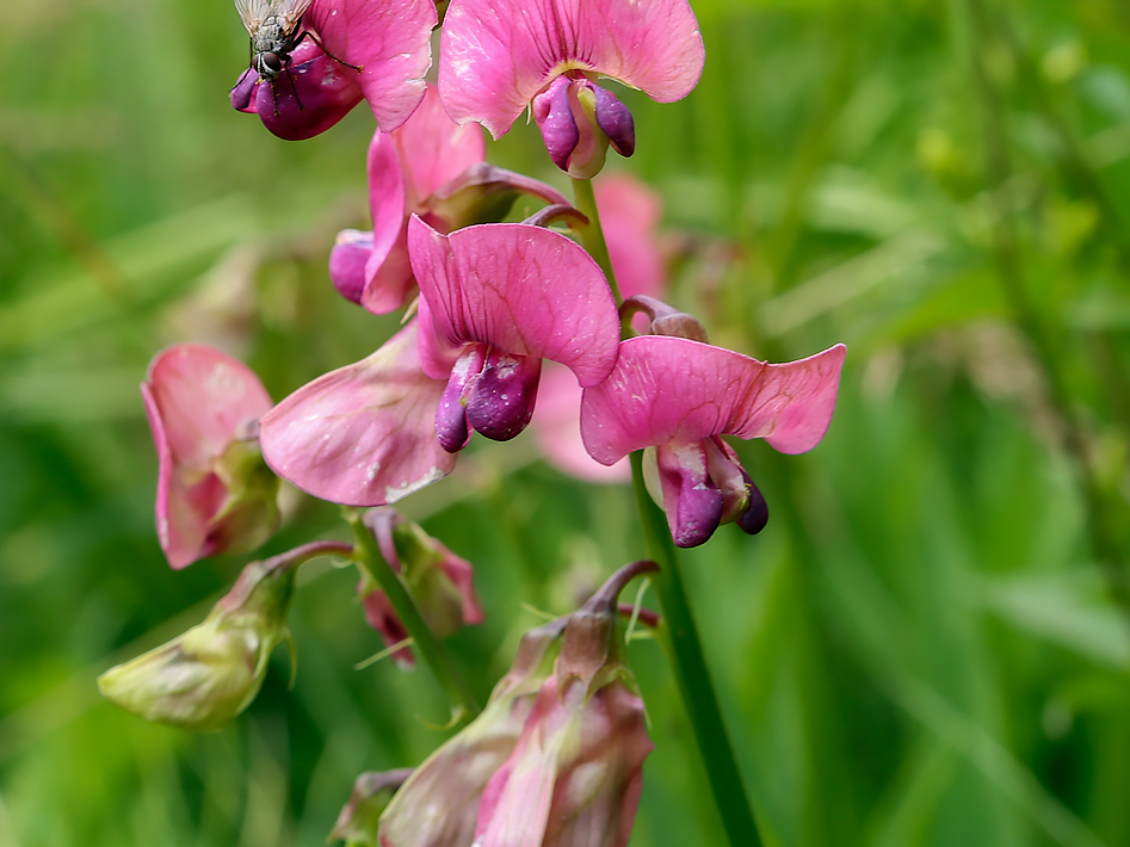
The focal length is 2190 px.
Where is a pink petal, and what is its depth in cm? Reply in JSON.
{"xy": [705, 397], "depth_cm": 14.1}
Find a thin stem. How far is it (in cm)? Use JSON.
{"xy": [736, 801], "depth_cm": 14.6}
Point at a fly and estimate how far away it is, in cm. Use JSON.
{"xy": [282, 26], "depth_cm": 14.5}
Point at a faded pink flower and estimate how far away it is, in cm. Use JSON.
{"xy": [537, 770], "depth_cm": 14.6}
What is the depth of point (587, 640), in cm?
14.9
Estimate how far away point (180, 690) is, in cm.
15.8
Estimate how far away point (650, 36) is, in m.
0.144
